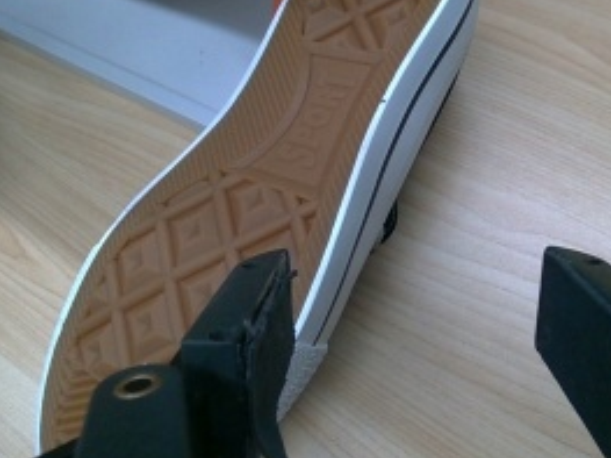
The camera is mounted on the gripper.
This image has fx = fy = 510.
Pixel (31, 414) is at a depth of 22.5 cm.
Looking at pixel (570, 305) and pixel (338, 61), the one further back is pixel (338, 61).
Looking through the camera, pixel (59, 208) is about 27.0 cm away.
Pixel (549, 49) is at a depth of 24.1 cm.
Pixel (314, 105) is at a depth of 17.8 cm.
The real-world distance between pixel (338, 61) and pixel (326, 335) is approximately 9.6 cm.
